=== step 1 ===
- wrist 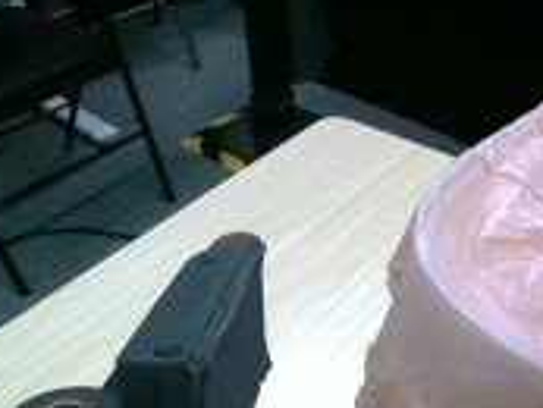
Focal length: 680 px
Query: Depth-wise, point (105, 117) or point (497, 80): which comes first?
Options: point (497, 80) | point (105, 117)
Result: point (497, 80)
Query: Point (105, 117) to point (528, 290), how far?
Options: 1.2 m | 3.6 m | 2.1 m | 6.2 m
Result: 2.1 m
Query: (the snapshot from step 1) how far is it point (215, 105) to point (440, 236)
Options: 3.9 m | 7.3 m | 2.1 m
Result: 2.1 m
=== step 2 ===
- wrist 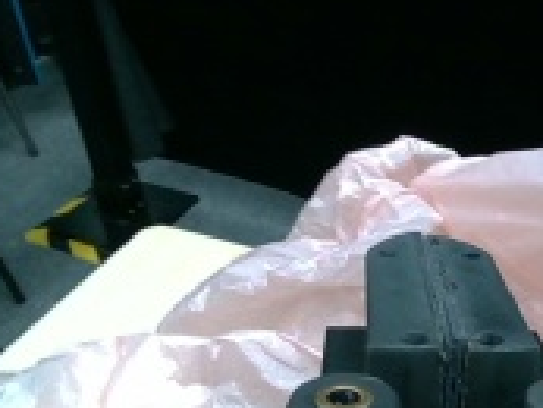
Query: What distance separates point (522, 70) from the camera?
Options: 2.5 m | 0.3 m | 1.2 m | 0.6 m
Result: 1.2 m
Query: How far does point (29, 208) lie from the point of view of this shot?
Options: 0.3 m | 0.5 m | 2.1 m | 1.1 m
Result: 2.1 m
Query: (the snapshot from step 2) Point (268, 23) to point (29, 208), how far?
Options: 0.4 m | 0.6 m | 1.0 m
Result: 1.0 m
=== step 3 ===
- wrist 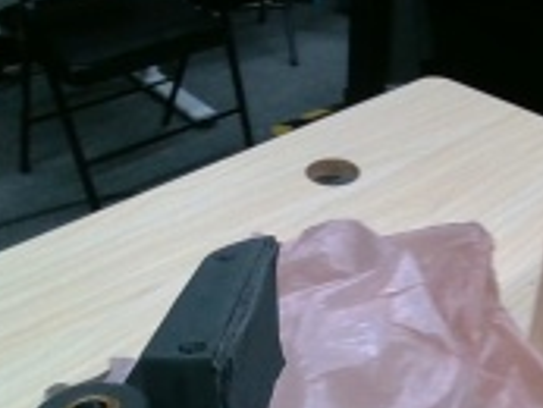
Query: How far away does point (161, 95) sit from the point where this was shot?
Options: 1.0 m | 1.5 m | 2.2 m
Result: 2.2 m
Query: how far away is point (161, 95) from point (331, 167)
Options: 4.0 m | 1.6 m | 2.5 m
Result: 1.6 m
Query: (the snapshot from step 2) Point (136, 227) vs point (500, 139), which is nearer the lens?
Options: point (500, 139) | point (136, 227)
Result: point (500, 139)
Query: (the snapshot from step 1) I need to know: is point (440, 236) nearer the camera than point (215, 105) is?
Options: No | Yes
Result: Yes
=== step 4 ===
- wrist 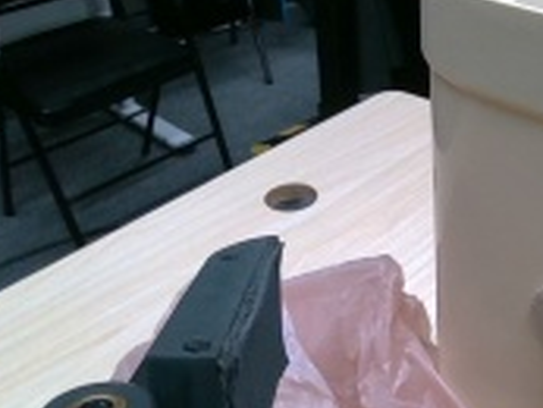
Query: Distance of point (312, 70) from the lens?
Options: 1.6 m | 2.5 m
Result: 2.5 m
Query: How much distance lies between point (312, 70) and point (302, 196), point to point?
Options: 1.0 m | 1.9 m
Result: 1.9 m
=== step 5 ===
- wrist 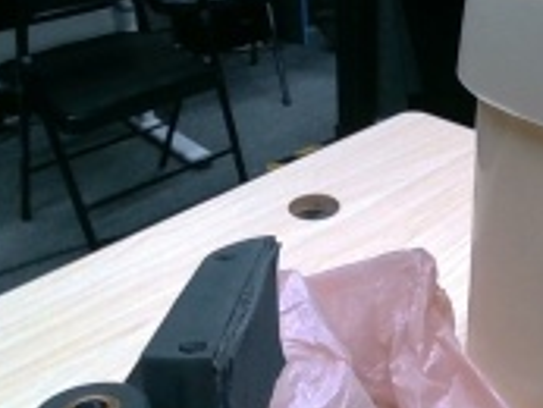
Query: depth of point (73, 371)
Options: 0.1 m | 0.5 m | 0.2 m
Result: 0.5 m
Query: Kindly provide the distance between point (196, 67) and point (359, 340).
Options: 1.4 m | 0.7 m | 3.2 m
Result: 1.4 m
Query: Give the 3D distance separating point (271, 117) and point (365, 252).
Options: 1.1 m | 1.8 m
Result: 1.8 m
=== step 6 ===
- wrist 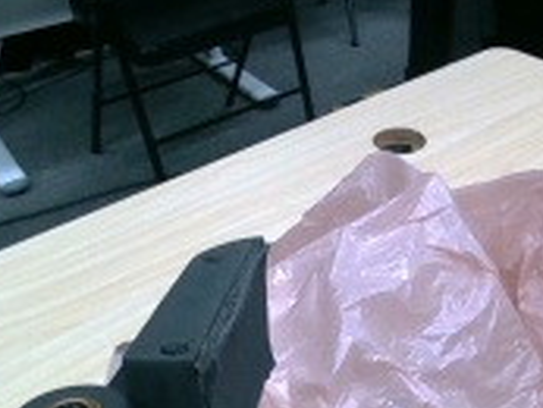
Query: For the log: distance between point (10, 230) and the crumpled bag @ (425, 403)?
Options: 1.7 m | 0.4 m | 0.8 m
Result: 1.7 m
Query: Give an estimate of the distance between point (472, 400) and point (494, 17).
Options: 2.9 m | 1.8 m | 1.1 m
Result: 1.8 m
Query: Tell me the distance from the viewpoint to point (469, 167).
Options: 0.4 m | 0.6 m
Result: 0.6 m
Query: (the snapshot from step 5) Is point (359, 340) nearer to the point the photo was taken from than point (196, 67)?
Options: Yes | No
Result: Yes
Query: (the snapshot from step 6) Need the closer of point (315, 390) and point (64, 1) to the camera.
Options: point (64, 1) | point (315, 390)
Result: point (315, 390)
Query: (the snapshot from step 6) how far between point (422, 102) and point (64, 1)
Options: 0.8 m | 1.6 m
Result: 1.6 m
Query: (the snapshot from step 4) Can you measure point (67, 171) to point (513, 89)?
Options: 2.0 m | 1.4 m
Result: 2.0 m
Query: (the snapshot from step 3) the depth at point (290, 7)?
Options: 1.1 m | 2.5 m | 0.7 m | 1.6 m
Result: 2.5 m
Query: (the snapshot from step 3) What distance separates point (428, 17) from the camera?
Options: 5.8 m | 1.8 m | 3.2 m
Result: 1.8 m
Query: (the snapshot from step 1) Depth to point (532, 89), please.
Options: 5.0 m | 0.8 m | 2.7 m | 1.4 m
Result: 1.4 m
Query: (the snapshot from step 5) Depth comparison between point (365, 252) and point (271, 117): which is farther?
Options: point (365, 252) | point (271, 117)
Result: point (271, 117)
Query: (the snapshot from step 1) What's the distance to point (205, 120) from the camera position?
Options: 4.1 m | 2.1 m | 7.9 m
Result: 2.1 m
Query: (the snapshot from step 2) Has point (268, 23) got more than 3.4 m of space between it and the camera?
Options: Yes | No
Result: No
